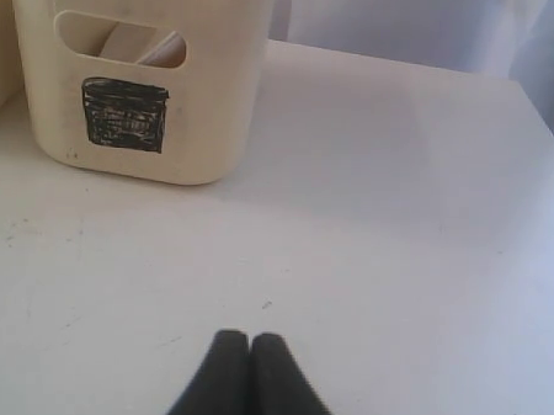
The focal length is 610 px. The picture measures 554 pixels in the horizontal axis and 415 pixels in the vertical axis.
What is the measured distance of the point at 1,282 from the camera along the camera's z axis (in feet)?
1.120

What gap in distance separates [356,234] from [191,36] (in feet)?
0.570

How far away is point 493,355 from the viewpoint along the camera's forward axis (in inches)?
13.82

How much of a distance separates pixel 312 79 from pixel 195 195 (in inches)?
9.77

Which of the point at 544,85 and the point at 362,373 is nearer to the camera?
the point at 362,373

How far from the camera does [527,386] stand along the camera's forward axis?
336mm

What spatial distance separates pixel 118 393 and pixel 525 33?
680mm

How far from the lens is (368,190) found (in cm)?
47.3

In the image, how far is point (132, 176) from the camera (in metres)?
0.439

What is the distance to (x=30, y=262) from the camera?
357mm

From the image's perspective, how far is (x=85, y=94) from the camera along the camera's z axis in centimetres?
38.6

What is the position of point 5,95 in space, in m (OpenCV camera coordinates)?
(-0.211, -0.087, 0.467)

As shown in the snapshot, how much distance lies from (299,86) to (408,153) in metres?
0.142

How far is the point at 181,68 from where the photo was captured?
1.217 feet

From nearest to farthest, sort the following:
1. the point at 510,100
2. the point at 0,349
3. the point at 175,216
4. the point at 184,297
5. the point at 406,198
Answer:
the point at 0,349, the point at 184,297, the point at 175,216, the point at 406,198, the point at 510,100

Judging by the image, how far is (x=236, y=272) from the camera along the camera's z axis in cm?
37.6

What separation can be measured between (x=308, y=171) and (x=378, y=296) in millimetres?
141

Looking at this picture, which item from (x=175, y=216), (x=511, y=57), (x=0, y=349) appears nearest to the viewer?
(x=0, y=349)

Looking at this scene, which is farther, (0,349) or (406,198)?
(406,198)

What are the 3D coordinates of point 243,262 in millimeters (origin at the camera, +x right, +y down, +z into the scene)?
(-22, 35, 384)

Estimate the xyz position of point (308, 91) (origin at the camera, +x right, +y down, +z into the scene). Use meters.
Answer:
(0.031, -0.115, 0.605)

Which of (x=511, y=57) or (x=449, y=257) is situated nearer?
(x=449, y=257)

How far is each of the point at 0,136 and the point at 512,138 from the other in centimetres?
44.5
